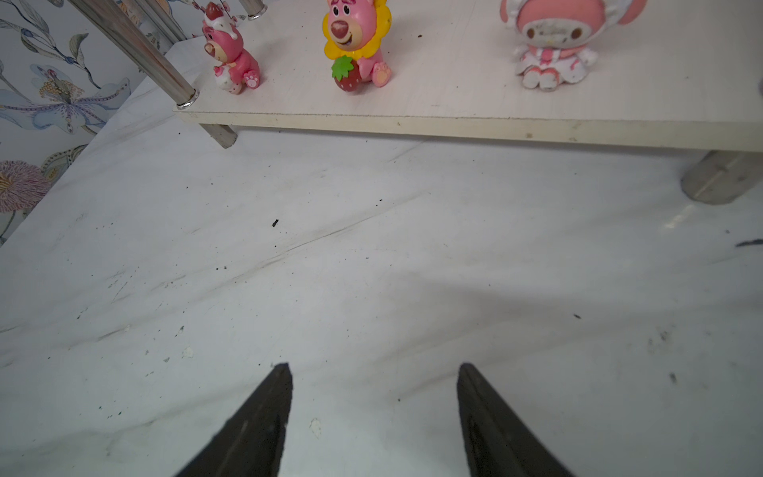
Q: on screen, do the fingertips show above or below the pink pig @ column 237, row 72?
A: below
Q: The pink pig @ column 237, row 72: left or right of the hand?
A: left
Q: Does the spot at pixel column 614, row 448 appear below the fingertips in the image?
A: yes
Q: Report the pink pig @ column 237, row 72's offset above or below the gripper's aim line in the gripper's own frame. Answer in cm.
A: up by 9.5
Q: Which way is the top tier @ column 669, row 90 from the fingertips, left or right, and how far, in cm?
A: right by 14.8
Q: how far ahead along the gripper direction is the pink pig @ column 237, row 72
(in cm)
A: 23.2
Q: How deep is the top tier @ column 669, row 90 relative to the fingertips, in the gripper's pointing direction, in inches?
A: 3.2
